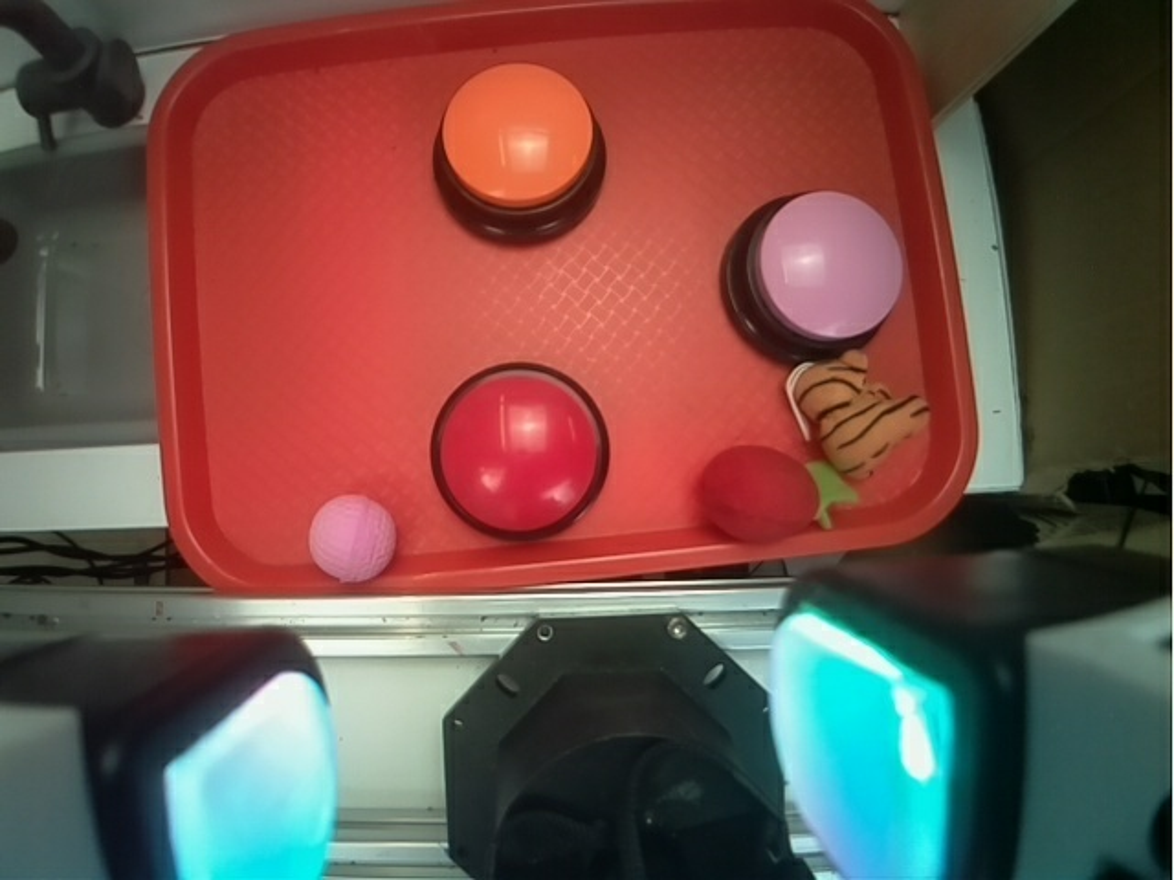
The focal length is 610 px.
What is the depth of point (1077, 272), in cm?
28.6
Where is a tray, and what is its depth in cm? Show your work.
Location: (349, 349)
Endpoints: (157, 327), (952, 252)
Span in pixels = √((952 − 157)² + (327 − 252)²) = 799 px
True span ≈ 41.2 cm
Depth = focal length × true span ÷ span in pixels = 610 × 41.2 ÷ 799 = 31.5 cm
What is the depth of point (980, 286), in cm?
32.2
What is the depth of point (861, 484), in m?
0.31
